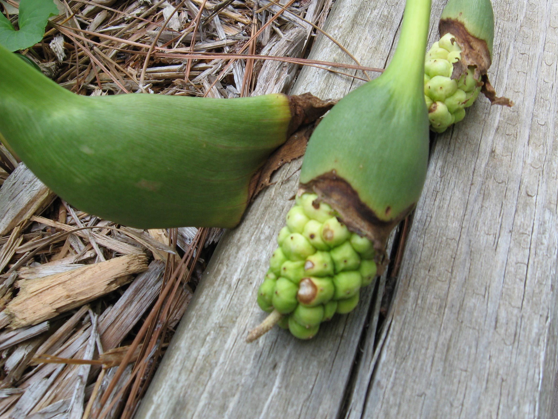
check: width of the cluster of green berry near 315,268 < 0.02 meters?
No
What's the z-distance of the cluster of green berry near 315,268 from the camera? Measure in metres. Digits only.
0.147
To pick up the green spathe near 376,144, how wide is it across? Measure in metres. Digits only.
0.034
